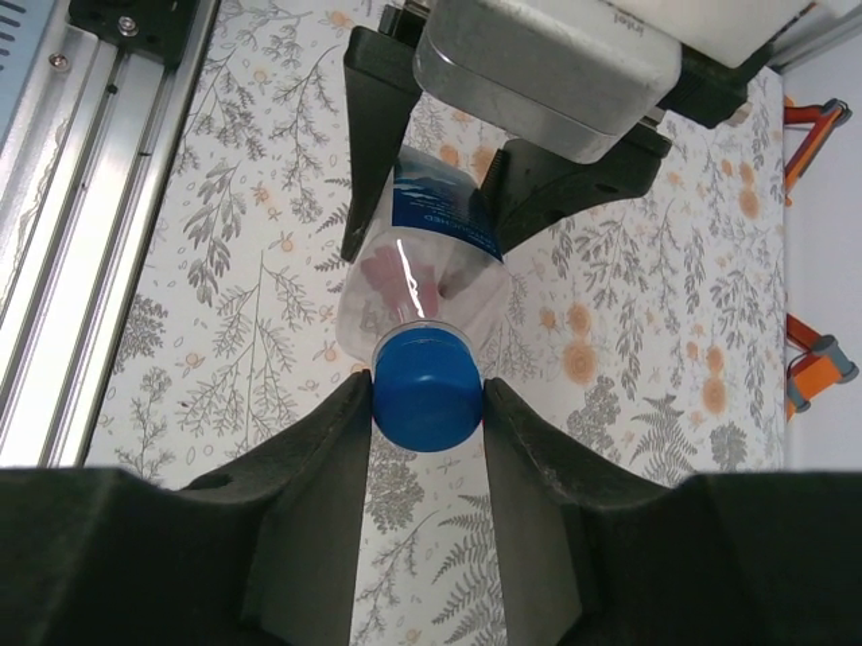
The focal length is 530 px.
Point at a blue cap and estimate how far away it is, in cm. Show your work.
Location: (426, 373)
Endpoints: (427, 327), (427, 451)
Size in the image = 451 - 327 = 124 px
Actual size ≈ 3.5 cm
Distance = focal length · actual size / size in the image = 530 · 3.5 / 124 = 15.0 cm
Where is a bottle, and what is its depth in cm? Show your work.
Location: (426, 285)
Endpoints: (345, 284), (499, 317)
Size in the image = √((499 - 345)² + (317 - 284)²) = 157 px
Actual size ≈ 5.2 cm
Distance = focal length · actual size / size in the image = 530 · 5.2 / 157 = 17.6 cm
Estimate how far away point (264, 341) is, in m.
0.383
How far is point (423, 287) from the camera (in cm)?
16.3
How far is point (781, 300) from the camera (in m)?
0.673
